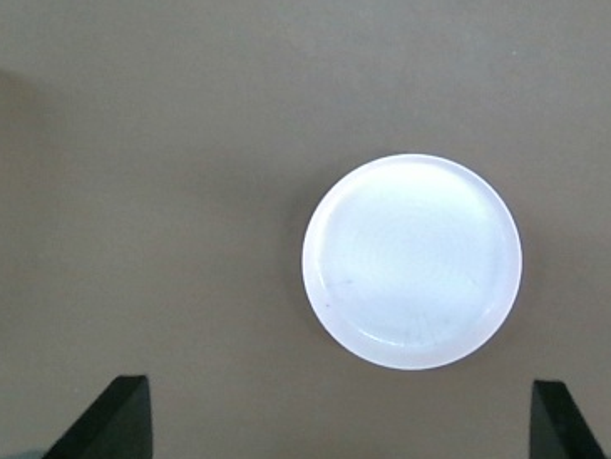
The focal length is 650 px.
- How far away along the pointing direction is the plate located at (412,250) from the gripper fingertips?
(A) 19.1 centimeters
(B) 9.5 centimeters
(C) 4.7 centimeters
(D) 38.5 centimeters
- (D) 38.5 centimeters
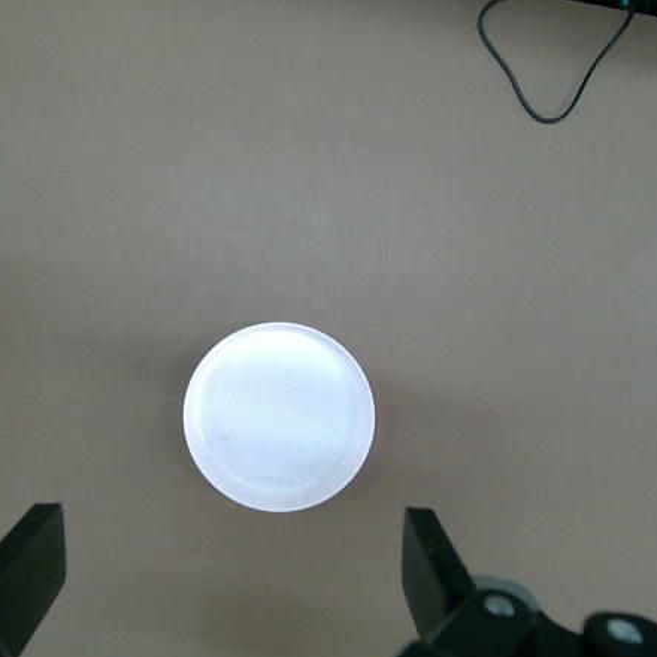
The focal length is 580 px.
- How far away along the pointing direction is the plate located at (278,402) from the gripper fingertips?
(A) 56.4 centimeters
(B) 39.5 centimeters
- (B) 39.5 centimeters
